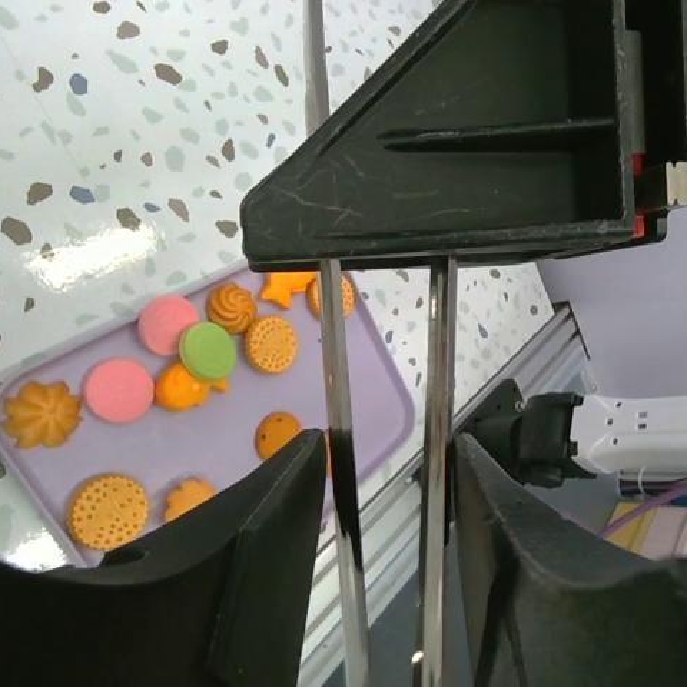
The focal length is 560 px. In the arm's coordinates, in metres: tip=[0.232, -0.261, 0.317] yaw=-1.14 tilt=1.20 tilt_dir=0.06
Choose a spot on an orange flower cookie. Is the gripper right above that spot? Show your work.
Orange flower cookie: pixel (43, 414)
Spot straight below the gripper: (79, 454)
Offset right in the image ~ -0.025 m
Offset up in the image ~ 0.024 m
Image right, in the arm's axes = (cos(yaw), sin(yaw)) = (cos(-1.14), sin(-1.14)) = (0.418, -0.909)
Image up, in the arm's axes = (-sin(yaw), cos(yaw)) = (0.909, 0.418)
Move = offset right * image right + offset up * image up = -0.025 * (0.418, -0.909) + 0.024 * (0.909, 0.418) = (0.011, 0.033) m
Goal = tip + move = (0.232, -0.261) + (0.011, 0.033) = (0.243, -0.228) m
Distance to move = sqrt(0.011**2 + 0.033**2) = 0.035 m
Lined up (within 0.02 m)? 0.035 >= 0.02, so no
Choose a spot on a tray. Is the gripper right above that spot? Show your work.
Tray: pixel (168, 447)
Spot straight below the gripper: (79, 454)
Offset right in the image ~ 0.057 m
Offset up in the image ~ 0.007 m
Image right, in the arm's axes = (cos(yaw), sin(yaw)) = (cos(-1.14), sin(-1.14)) = (0.418, -0.909)
Image up, in the arm's axes = (-sin(yaw), cos(yaw)) = (0.909, 0.418)
Move = offset right * image right + offset up * image up = 0.057 * (0.418, -0.909) + 0.007 * (0.909, 0.418) = (0.030, -0.049) m
Goal = tip + move = (0.232, -0.261) + (0.030, -0.049) = (0.262, -0.310) m
Distance to move = sqrt(0.030**2 + (-0.049)**2) = 0.057 m
Lined up (within 0.02 m)? 0.057 >= 0.02, so no
